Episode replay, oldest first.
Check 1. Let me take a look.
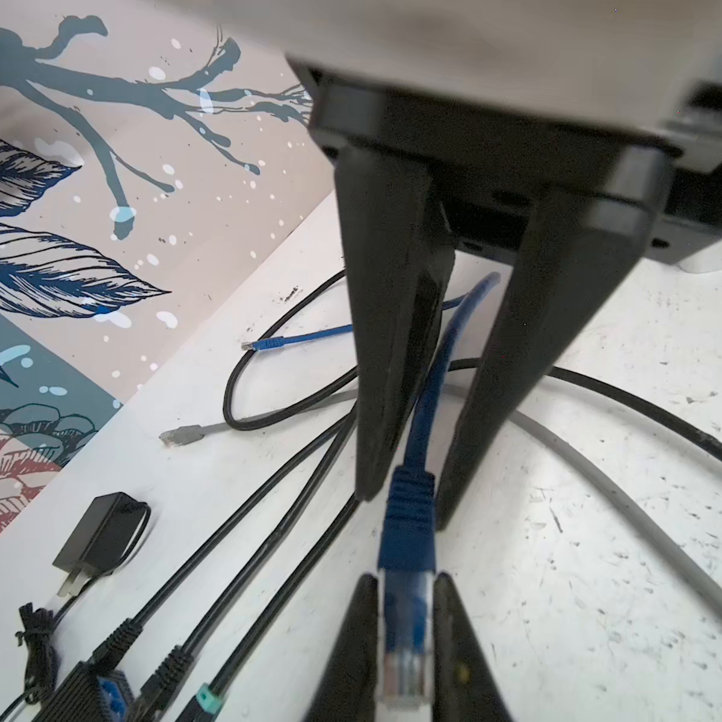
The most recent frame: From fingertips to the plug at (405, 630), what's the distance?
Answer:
around 1.3cm
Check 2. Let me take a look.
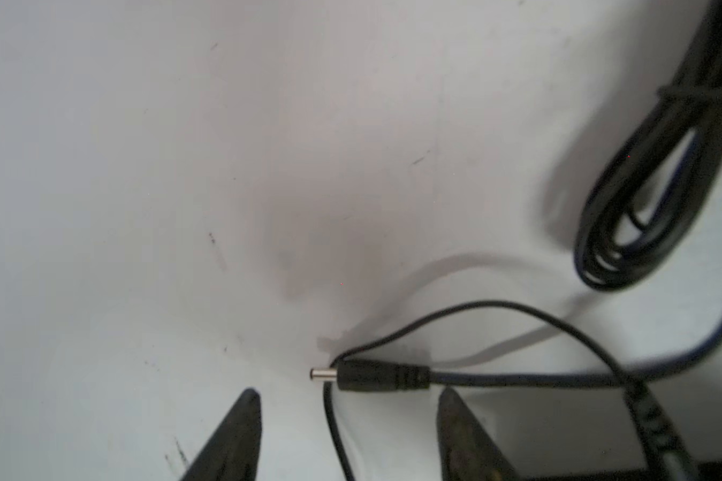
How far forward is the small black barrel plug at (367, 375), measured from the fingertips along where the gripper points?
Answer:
around 1.2cm
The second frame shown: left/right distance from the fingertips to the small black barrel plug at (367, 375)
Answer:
0.8cm to the right
